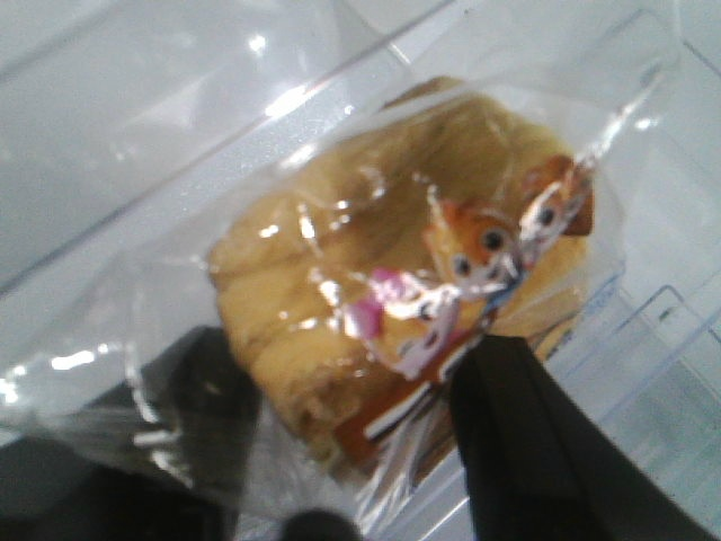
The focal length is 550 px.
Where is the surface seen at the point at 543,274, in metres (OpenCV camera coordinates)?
(0.037, 0.006, 0.112)

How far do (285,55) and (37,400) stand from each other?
0.210 m

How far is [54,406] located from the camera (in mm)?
241

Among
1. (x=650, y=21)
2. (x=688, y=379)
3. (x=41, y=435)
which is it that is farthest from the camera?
(x=650, y=21)

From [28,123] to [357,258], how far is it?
27.3 centimetres

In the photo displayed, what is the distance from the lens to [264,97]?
30.1 centimetres

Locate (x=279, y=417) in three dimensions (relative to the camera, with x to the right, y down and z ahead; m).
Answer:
(-0.013, 0.028, 0.090)

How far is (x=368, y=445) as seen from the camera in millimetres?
95

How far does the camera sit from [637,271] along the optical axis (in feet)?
0.921

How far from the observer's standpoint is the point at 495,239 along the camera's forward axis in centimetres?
9.7

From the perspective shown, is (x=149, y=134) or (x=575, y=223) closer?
(x=575, y=223)

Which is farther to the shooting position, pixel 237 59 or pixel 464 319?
pixel 237 59

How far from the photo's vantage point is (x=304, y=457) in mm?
94

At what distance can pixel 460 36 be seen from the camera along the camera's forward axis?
12.65 inches

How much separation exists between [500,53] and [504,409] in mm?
274

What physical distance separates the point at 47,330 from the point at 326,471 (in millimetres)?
215

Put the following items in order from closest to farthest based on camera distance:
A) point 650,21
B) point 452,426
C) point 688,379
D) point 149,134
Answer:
point 452,426
point 688,379
point 149,134
point 650,21

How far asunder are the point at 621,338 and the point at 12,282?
29.5 cm

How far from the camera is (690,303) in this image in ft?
0.906

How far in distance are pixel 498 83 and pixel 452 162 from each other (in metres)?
0.226

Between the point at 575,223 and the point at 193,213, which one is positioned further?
the point at 193,213

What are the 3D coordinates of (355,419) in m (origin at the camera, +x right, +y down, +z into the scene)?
(-0.001, 0.029, 0.092)

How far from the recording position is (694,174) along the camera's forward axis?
29.9 cm
